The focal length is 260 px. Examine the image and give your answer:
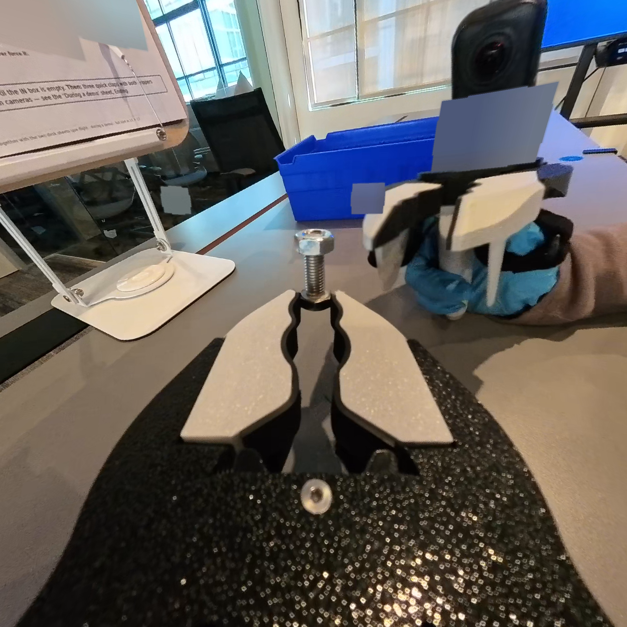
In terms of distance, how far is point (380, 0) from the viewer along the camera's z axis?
289.1 centimetres

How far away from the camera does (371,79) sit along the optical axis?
3.34 metres

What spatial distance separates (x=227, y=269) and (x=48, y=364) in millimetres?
207

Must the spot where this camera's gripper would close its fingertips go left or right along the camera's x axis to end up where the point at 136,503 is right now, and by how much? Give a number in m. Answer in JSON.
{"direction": "left", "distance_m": 0.035}

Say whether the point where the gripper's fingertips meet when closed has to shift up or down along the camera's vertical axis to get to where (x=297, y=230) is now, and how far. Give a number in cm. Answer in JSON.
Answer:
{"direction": "up", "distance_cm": 13.0}

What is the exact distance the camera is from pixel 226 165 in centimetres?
143.0

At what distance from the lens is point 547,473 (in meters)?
0.14

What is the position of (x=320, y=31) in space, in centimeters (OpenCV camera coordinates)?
(8.3, -350.2, 326.3)

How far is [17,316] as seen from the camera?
1.148 feet

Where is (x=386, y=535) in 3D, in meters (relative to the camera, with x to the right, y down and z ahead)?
(0.013, 0.038, 0.045)

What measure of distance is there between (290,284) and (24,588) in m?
0.28

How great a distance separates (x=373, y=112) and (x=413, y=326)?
424.4cm

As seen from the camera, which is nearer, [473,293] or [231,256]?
[473,293]

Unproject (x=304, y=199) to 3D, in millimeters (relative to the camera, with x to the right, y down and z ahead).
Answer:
(-14, -186, 429)

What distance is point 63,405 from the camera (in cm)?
22.1

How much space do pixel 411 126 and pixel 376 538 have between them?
59.3 cm

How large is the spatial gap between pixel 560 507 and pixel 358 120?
443.8 cm

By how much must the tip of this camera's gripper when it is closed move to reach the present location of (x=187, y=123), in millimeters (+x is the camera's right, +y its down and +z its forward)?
(-172, -251, 216)

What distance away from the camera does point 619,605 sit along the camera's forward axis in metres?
0.10

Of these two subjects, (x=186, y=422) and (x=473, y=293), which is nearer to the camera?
(x=186, y=422)

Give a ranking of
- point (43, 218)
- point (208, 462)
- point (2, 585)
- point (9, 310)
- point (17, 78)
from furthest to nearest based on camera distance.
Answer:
point (43, 218)
point (9, 310)
point (17, 78)
point (2, 585)
point (208, 462)

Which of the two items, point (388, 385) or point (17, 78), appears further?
point (17, 78)

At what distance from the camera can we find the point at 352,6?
301.1cm

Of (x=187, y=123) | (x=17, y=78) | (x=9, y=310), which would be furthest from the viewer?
(x=9, y=310)

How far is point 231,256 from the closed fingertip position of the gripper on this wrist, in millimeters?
291

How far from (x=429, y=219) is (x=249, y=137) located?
1.67m

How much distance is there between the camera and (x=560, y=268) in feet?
0.62
